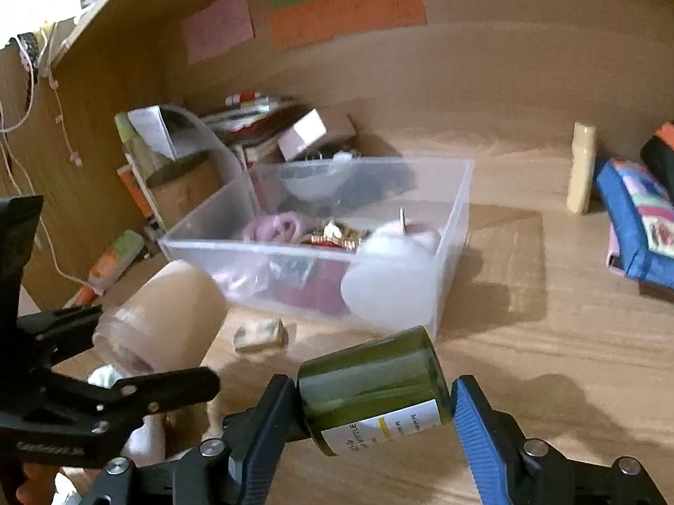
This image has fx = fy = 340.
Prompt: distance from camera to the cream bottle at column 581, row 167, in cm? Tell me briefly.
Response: I'd say 27.7 cm.

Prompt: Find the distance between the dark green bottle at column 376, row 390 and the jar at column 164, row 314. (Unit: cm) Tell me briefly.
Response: Around 11.7 cm.

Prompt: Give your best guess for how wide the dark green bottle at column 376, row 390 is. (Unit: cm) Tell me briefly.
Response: roughly 5.1 cm

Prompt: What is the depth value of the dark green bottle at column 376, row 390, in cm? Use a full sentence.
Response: The camera is 11.0 cm from the dark green bottle at column 376, row 390.

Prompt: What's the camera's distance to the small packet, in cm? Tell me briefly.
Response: It's roughly 24.9 cm from the lens.

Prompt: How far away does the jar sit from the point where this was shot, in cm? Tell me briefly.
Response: Roughly 14.9 cm from the viewpoint.

